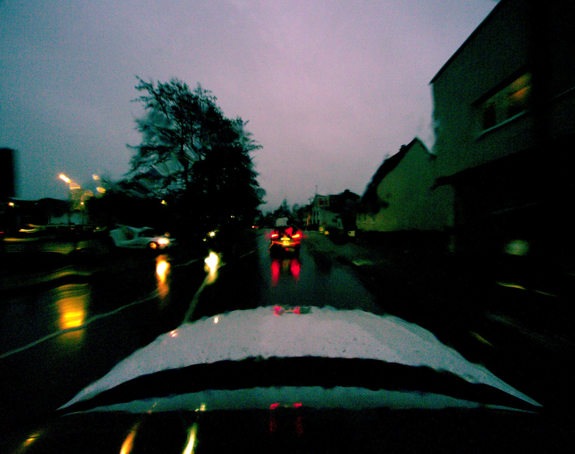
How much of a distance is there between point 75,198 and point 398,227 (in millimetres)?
30038

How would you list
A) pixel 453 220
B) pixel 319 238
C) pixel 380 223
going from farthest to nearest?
pixel 319 238 → pixel 380 223 → pixel 453 220

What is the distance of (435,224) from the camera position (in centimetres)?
1956

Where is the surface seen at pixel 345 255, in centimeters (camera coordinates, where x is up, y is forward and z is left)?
(-140, 1042, -264)

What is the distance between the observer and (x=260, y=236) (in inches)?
497

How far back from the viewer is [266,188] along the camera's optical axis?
28.0 metres

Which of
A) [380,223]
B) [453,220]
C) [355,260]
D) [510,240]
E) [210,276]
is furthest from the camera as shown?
[380,223]

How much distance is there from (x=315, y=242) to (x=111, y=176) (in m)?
22.3

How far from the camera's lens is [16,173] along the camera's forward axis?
269 inches

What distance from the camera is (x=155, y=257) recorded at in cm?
1184

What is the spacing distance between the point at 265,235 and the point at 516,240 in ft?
33.6

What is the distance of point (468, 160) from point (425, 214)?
12574mm

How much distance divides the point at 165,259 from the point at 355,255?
37.1 ft

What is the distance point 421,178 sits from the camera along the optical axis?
1933cm

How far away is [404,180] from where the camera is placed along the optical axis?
62.5 feet

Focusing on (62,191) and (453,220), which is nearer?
(453,220)

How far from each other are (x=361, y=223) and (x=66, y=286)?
76.8 feet

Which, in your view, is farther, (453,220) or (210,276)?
(453,220)

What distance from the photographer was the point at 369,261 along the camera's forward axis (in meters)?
8.32

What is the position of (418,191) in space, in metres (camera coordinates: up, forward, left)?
(3.04, 19.33, -11.36)

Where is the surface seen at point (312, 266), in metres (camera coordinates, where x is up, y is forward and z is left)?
(-1.53, 8.14, -0.80)

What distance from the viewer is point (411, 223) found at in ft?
63.0

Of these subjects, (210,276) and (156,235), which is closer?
(210,276)
